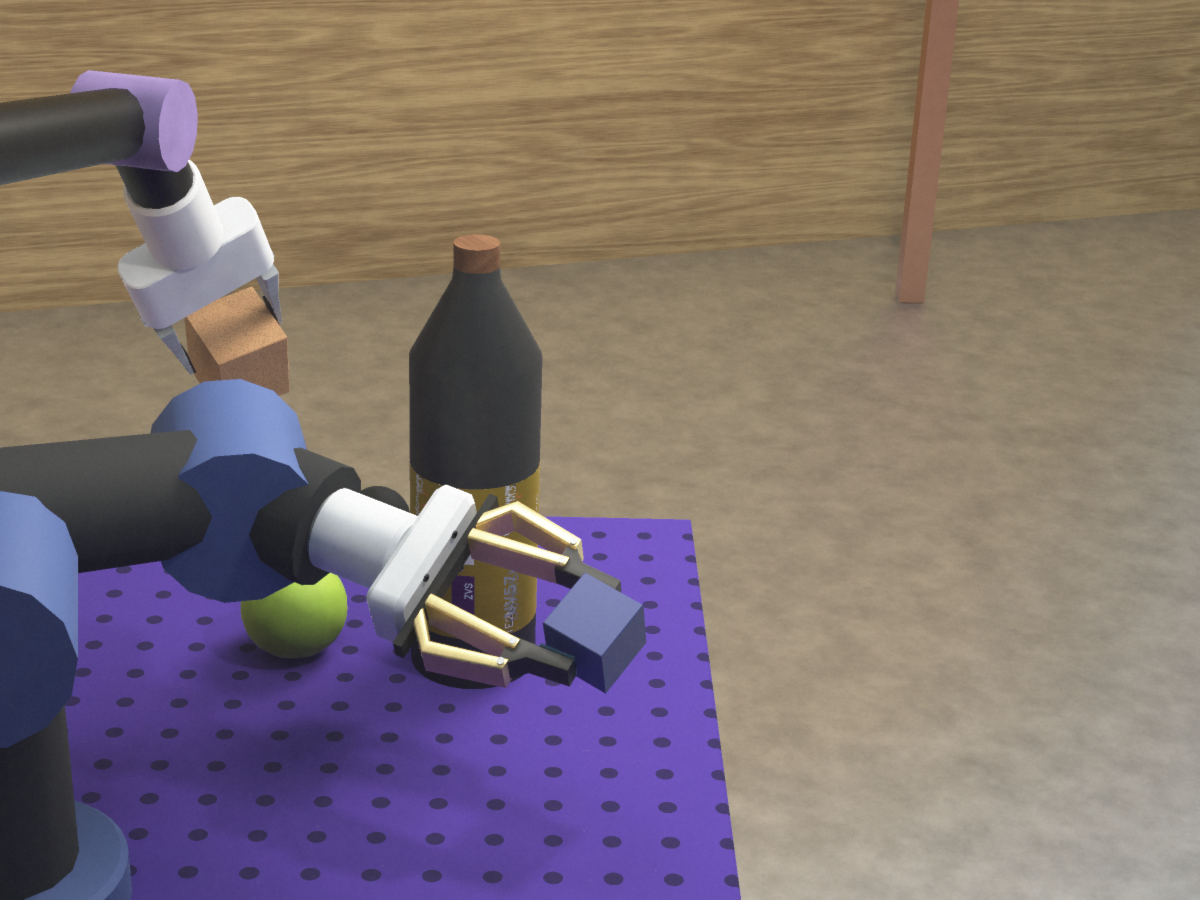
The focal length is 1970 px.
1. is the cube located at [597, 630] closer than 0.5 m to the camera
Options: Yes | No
No
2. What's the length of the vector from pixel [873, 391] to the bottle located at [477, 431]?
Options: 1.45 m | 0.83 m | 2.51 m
2.51 m
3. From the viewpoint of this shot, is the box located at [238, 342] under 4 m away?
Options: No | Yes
Yes
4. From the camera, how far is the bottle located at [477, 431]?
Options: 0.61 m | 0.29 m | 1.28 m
1.28 m
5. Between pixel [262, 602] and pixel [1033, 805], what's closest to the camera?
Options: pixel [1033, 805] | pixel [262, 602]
pixel [262, 602]
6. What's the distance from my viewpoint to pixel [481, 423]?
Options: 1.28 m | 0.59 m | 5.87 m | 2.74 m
1.28 m
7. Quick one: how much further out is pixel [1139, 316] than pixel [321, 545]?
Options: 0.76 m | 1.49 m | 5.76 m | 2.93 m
2.93 m
